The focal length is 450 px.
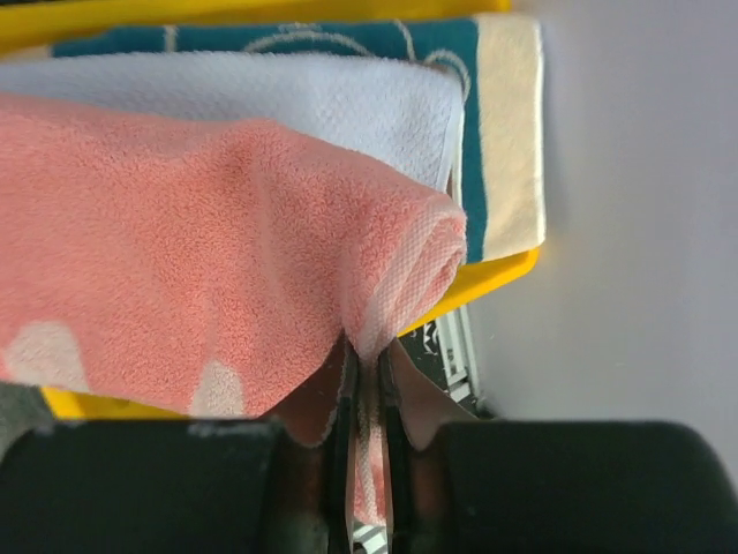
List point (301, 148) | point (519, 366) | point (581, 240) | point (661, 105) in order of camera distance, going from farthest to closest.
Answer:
1. point (519, 366)
2. point (581, 240)
3. point (661, 105)
4. point (301, 148)

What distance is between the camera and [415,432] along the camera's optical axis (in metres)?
0.070

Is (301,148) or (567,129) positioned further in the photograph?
(567,129)

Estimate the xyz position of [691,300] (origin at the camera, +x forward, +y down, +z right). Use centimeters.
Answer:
(30.8, 1.3, 21.9)

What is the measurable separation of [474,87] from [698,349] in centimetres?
24.5

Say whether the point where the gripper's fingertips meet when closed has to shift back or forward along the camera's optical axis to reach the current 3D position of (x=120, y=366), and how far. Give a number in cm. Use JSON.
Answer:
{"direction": "forward", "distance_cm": 2.1}

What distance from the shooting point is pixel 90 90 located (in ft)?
0.597

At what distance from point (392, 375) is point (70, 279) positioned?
0.129 metres

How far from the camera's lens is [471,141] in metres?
0.336

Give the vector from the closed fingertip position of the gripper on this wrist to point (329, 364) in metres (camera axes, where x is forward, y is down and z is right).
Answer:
(-0.038, 0.001, -0.009)

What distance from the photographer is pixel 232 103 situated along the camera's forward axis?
20.7cm

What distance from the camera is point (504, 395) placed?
54.0cm

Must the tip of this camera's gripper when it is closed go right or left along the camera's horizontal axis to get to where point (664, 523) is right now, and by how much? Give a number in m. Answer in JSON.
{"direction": "right", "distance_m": 0.021}

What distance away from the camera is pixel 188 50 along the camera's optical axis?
8.87 inches

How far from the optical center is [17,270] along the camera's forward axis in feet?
0.528

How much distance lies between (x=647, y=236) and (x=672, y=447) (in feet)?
1.102

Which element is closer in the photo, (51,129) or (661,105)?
(51,129)

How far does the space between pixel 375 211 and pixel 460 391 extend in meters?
0.428

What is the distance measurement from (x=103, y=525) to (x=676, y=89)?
33.6 centimetres

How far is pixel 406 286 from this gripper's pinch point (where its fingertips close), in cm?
3.2

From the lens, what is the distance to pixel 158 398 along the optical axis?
0.173 meters

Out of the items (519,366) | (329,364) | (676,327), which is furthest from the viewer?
(519,366)

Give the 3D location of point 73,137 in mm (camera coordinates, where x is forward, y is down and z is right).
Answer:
(142, -46, -96)

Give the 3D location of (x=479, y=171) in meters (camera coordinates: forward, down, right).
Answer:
(0.345, -0.084, 0.081)

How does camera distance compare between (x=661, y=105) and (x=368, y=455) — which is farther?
(x=661, y=105)

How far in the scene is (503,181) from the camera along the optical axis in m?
0.355

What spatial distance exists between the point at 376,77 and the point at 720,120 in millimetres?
198
